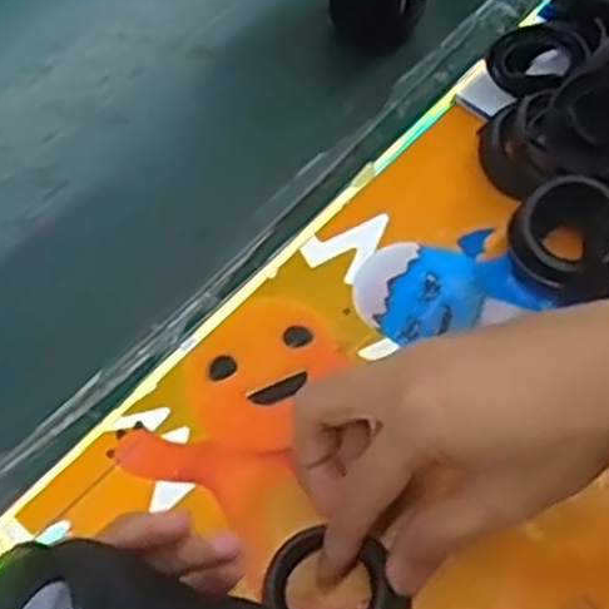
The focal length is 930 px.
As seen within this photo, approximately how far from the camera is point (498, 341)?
37.5cm

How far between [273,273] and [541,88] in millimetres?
198

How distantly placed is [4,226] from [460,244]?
277mm

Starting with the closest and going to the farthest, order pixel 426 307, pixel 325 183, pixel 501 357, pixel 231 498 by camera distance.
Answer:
pixel 501 357, pixel 231 498, pixel 426 307, pixel 325 183

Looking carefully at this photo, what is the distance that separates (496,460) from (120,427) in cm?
20.4

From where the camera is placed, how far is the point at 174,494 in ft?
1.519

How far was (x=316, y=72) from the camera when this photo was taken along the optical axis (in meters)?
0.651

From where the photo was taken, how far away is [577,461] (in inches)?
14.65

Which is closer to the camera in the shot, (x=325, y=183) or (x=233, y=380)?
(x=233, y=380)

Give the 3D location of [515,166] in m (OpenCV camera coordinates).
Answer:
(0.124, -0.082, 0.545)

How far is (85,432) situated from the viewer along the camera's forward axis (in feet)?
1.595

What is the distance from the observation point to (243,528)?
453 mm

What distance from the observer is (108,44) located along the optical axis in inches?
26.01

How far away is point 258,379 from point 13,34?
38.0 cm

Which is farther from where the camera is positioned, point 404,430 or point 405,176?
point 405,176

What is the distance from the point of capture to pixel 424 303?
0.523 m

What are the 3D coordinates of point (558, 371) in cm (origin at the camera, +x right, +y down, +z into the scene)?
(9.9, 2.6, 36.5)

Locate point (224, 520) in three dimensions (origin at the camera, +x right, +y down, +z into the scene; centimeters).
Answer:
(-3.9, 10.4, 45.7)

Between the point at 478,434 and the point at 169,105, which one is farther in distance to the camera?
the point at 169,105

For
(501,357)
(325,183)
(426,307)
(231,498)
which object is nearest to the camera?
(501,357)

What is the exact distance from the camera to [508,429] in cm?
37.2

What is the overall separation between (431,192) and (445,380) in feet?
0.690

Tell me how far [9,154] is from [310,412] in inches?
11.79
